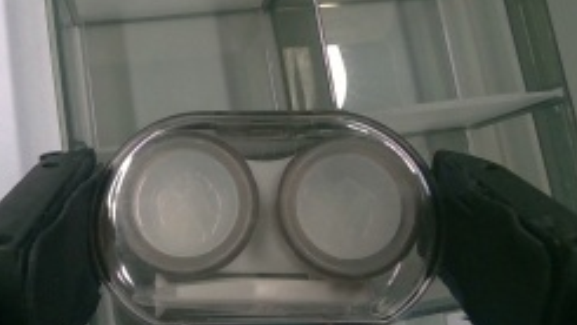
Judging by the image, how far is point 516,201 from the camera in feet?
0.260

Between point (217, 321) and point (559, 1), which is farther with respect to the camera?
point (559, 1)

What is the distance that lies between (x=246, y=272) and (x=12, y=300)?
36 mm

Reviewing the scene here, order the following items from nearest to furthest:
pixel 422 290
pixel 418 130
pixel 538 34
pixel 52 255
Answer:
pixel 52 255 → pixel 422 290 → pixel 538 34 → pixel 418 130

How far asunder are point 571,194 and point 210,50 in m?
0.111

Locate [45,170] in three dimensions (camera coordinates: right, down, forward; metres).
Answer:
(-0.040, 0.001, 0.081)

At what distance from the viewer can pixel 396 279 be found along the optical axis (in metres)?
0.088

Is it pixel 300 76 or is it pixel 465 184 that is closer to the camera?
pixel 465 184

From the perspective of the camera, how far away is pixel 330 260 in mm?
84

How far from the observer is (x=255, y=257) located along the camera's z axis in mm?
84

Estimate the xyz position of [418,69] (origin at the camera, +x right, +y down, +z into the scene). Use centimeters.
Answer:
(4.3, -3.2, 18.1)

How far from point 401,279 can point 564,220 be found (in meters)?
0.026

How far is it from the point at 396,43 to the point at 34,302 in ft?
0.490

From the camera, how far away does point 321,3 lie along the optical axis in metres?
0.174

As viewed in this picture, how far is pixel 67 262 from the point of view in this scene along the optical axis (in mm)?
72

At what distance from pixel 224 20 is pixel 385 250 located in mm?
105

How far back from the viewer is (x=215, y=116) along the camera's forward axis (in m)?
0.086

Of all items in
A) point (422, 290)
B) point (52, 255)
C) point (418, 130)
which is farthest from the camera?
point (418, 130)

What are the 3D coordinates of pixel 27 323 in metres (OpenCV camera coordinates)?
(-0.033, 0.020, 0.061)

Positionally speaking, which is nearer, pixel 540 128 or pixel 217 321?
pixel 217 321

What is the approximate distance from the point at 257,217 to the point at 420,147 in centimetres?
10.5

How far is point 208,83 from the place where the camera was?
161mm

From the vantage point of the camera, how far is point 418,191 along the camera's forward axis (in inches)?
3.49
